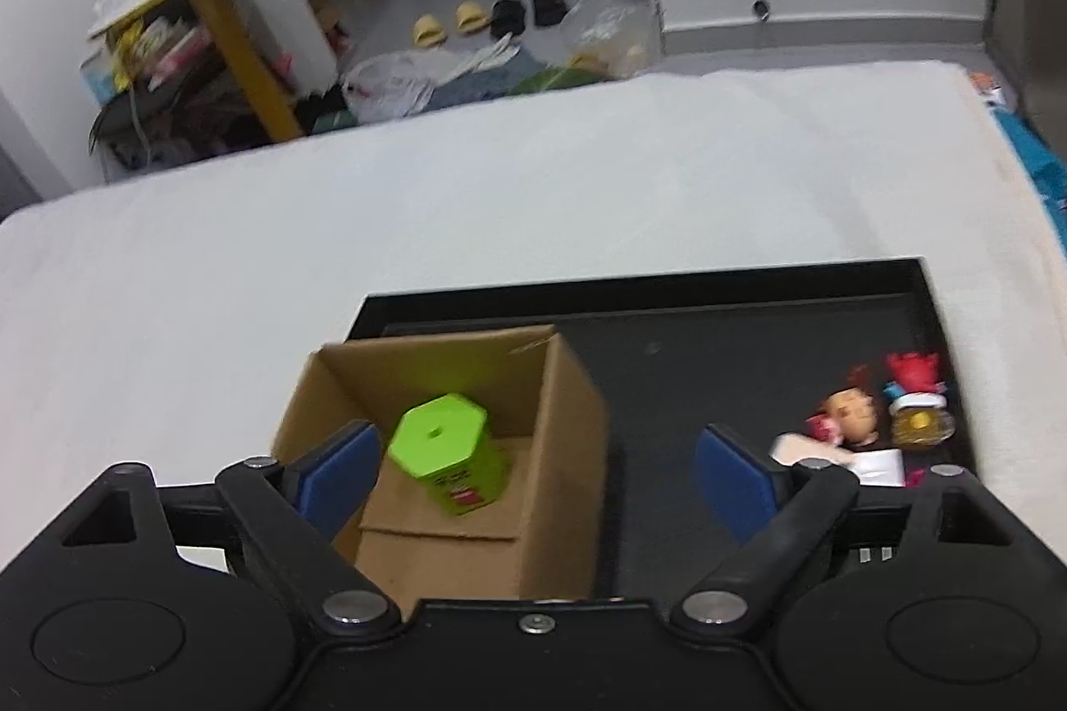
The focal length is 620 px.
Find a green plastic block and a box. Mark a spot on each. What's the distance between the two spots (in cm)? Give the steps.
Green plastic block: pixel (444, 447), depth ≈ 31.8 cm
Box: pixel (530, 544), depth ≈ 22.7 cm
Gap in the image plane ≈ 5.0 cm
Depth gap = 31.8 − 22.7 = 9.1 cm
Straight-line distance = √(gap in the image plane² + depth gap²) = √(5.0² + 9.1²) = 10.4 cm
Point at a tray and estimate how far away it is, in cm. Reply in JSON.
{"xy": [749, 348], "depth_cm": 37.5}
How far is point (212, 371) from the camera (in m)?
0.498
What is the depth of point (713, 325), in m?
0.394
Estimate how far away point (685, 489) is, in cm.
32.6
